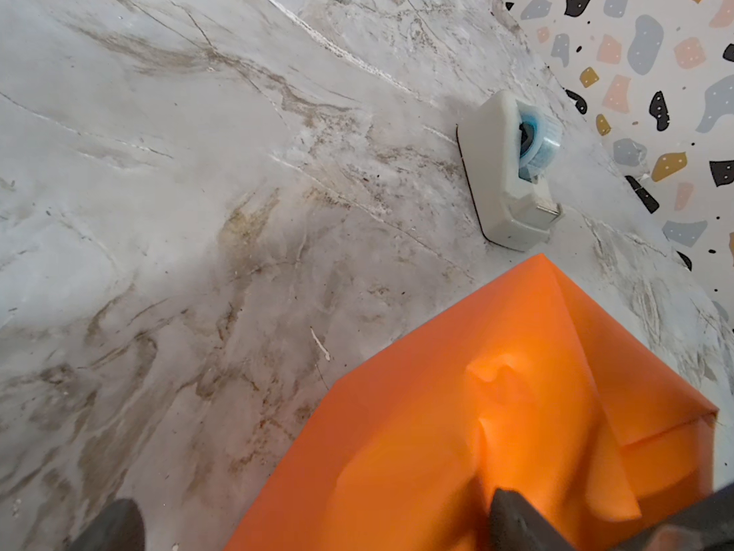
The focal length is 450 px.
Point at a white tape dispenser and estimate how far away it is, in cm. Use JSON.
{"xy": [507, 173], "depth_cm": 34.4}
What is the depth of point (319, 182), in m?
0.294
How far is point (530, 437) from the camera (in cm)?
10.5
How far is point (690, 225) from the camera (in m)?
0.552
